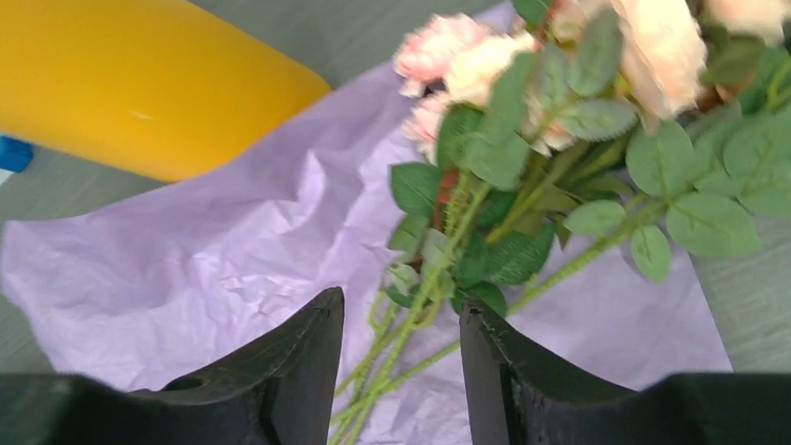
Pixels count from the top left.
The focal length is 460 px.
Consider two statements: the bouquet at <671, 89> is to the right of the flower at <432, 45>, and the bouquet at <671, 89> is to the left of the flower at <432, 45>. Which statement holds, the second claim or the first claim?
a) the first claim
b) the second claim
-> a
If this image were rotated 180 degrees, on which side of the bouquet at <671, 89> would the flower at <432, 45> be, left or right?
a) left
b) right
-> b
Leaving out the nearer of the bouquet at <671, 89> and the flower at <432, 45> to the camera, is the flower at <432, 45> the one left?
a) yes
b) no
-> a
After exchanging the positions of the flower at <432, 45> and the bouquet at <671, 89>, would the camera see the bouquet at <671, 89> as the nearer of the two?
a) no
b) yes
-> a
